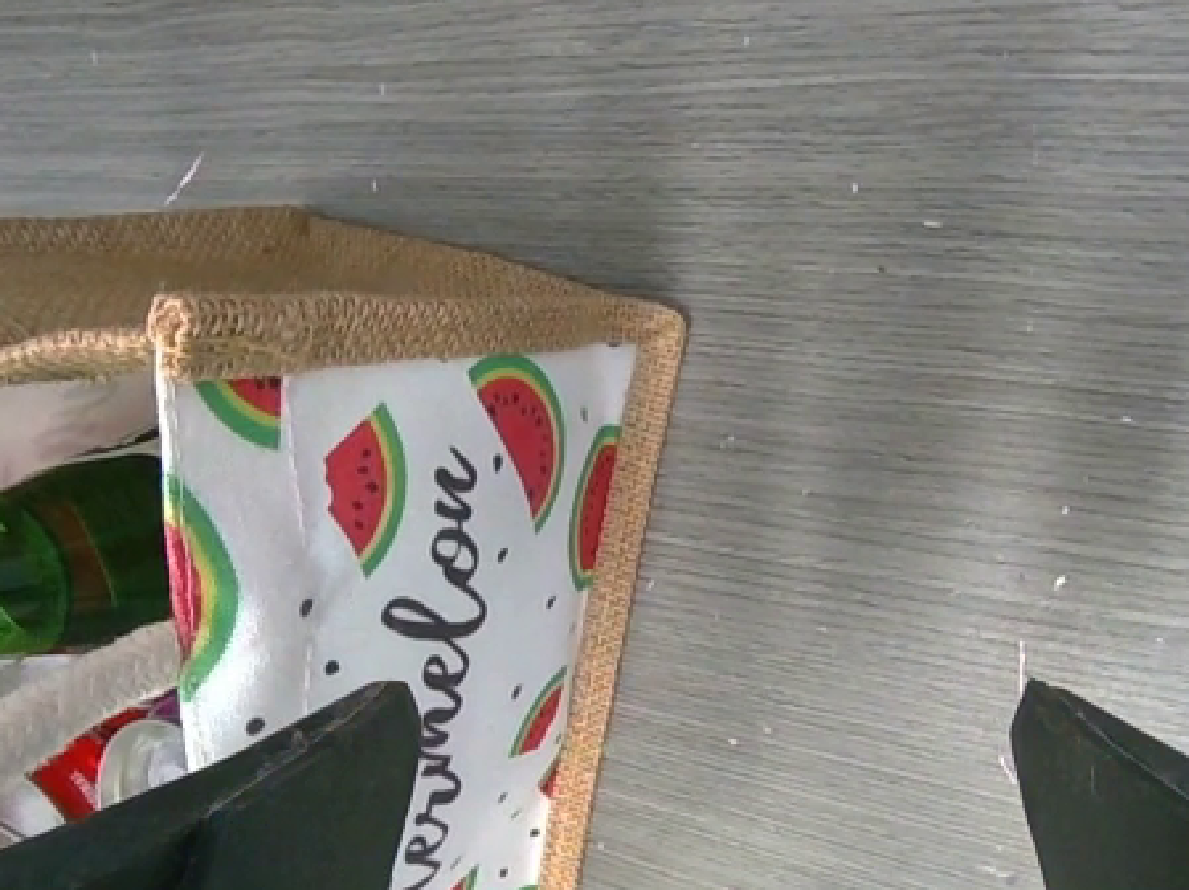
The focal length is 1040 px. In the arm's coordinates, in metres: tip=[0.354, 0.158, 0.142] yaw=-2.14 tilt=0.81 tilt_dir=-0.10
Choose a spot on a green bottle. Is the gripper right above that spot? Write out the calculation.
Green bottle: at (43, 568)
Where the gripper would land: (934, 572)
Offset right in the image ≈ -0.121 m
Offset up in the image ≈ 0.014 m
Image right, in the arm's axes = (cos(yaw), sin(yaw)) = (cos(-2.14), sin(-2.14)) = (-0.539, -0.842)
Image up, in the arm's axes = (-sin(yaw), cos(yaw)) = (0.842, -0.539)
Move = offset right × image right + offset up × image up = -0.121 × (-0.539, -0.842) + 0.014 × (0.842, -0.539) = (0.077, 0.094) m
Goal = tip + move = (0.354, 0.158) + (0.077, 0.094) = (0.431, 0.252) m
Length of the move = √(0.077² + 0.094²) = 0.122 m
Lined up (within 0.02 m)? 0.122 ≥ 0.02, so no
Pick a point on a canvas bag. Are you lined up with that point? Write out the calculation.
Canvas bag: at (56, 279)
Where the gripper would land: (934, 572)
Offset right in the image ≈ -0.173 m
Offset up in the image ≈ 0.070 m
Image right, in the arm's axes = (cos(yaw), sin(yaw)) = (cos(-2.14), sin(-2.14)) = (-0.539, -0.842)
Image up, in the arm's axes = (-sin(yaw), cos(yaw)) = (0.842, -0.539)
Move = offset right × image right + offset up × image up = -0.173 × (-0.539, -0.842) + 0.070 × (0.842, -0.539) = (0.152, 0.108) m
Goal = tip + move = (0.354, 0.158) + (0.152, 0.108) = (0.506, 0.266) m
Length of the move = √(0.152² + 0.108²) = 0.186 m
Lined up (within 0.02 m)? 0.186 ≥ 0.02, so no
